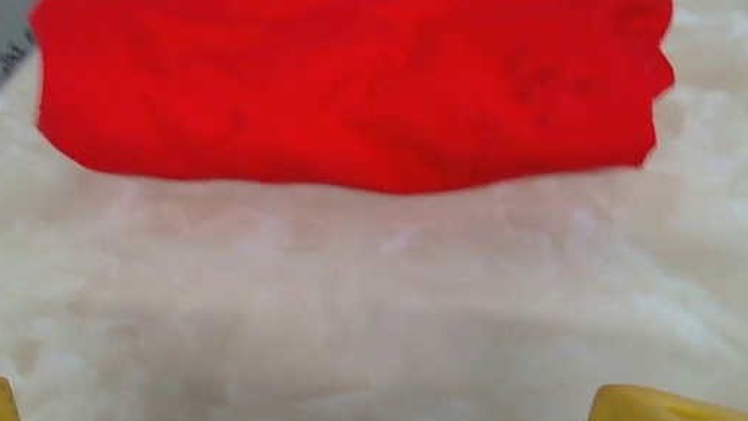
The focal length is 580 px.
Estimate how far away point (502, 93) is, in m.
0.19
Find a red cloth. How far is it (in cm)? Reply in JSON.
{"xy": [450, 58], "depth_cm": 19.5}
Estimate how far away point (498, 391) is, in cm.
16.3
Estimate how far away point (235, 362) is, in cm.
18.2
